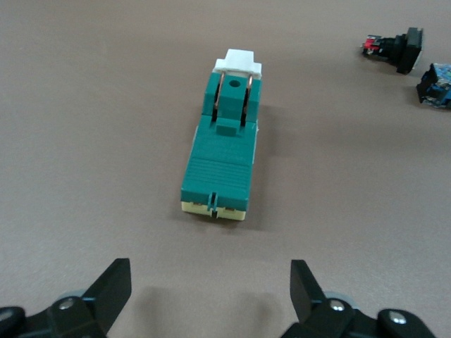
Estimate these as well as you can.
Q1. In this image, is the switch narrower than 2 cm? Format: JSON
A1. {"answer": false}

